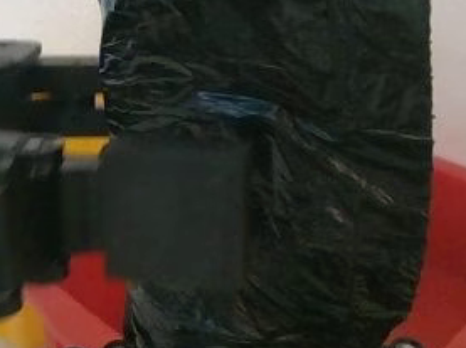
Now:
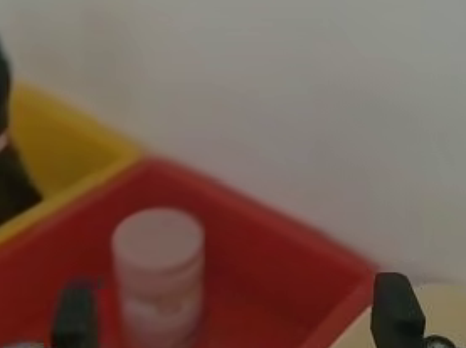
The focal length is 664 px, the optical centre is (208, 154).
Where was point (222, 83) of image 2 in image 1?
hidden
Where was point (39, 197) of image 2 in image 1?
hidden
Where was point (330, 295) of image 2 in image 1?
out of view
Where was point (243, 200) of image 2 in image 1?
hidden
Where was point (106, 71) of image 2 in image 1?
hidden
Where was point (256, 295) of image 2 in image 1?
[431, 256]
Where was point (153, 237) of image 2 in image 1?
hidden
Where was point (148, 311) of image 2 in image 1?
hidden
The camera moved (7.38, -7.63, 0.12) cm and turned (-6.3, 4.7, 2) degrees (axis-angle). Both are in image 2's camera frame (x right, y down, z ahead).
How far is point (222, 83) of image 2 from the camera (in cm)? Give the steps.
Same point in image 1: hidden, so can't triangulate
Depth by eye ≈ 39.5 cm
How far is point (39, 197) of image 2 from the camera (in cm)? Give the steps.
Same point in image 1: hidden, so can't triangulate
Depth by eye ≈ 45.1 cm
